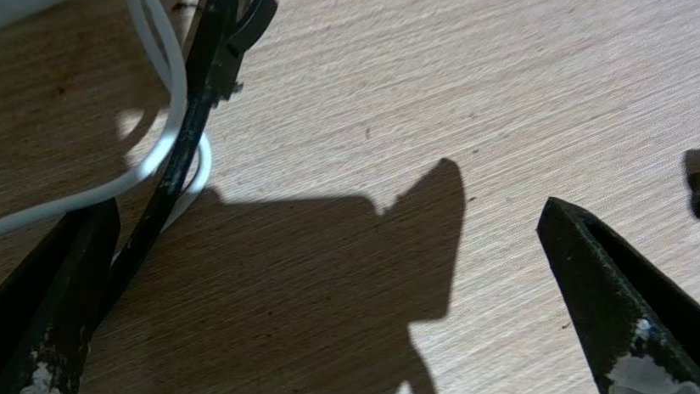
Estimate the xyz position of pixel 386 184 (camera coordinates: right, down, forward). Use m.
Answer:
(0.010, -0.003, 0.163)

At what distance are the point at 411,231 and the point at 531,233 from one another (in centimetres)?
4.0

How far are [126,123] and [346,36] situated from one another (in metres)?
0.067

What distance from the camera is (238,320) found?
0.145 m

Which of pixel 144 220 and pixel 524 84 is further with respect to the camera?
pixel 524 84

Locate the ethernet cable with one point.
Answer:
(198, 103)

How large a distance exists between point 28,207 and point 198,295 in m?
0.048

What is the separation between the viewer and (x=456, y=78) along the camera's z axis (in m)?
0.174

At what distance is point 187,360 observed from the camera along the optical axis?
14.0 centimetres

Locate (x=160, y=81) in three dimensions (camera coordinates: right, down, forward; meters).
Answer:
(-0.050, -0.031, 0.143)

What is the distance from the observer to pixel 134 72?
14.1cm

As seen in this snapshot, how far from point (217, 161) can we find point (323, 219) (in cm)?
3.4

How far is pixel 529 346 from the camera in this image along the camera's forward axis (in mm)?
176

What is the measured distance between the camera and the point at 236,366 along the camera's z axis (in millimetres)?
145

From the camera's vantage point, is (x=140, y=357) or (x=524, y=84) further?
(x=524, y=84)

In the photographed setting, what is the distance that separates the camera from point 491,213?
0.174 meters

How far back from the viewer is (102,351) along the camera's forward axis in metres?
0.132

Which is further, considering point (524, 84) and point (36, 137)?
point (524, 84)
